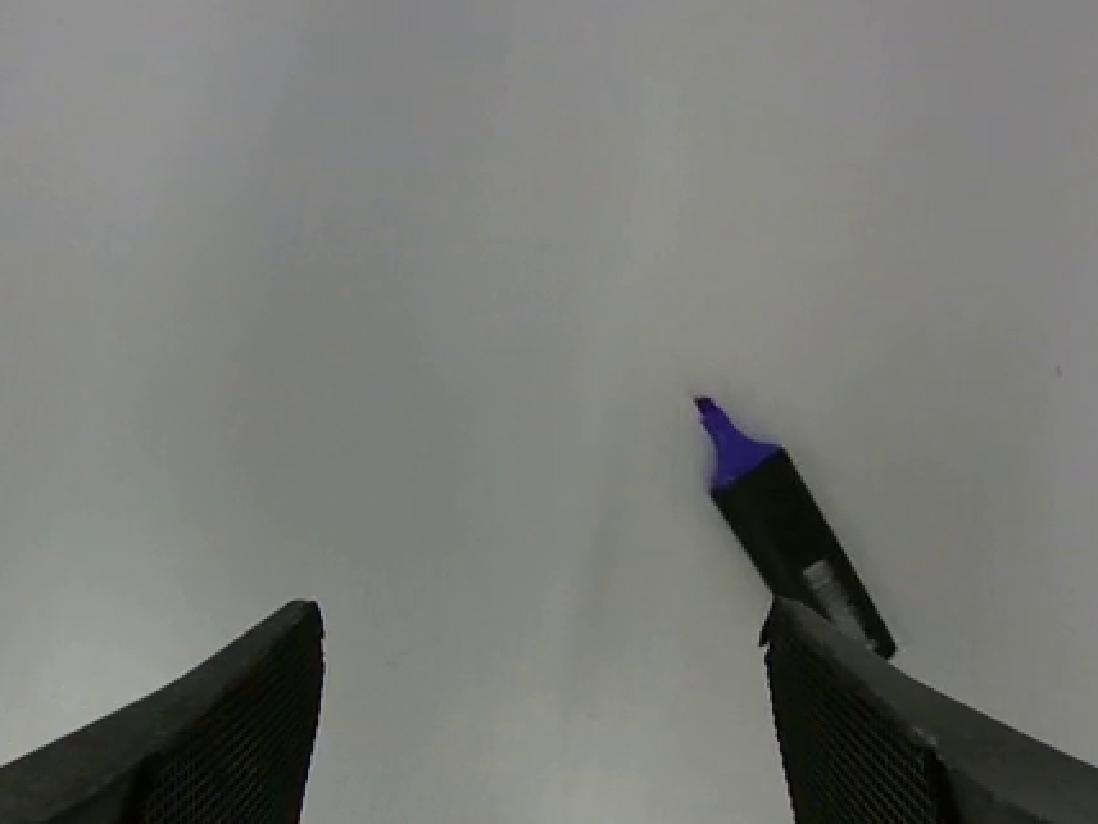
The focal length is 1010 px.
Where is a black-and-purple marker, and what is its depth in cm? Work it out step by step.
Pixel: (788, 524)
Edge pixels: (750, 554), (819, 513)
Span in pixels = sqrt((819 - 750)^2 + (554 - 513)^2) = 80 px
Physical span ≈ 2.4 cm
Depth = focal length * physical span / span in pixels = 1010 * 2.4 / 80 = 30.3 cm
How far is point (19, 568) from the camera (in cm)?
30.1
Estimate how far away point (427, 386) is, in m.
0.318
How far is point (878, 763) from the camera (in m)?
0.099
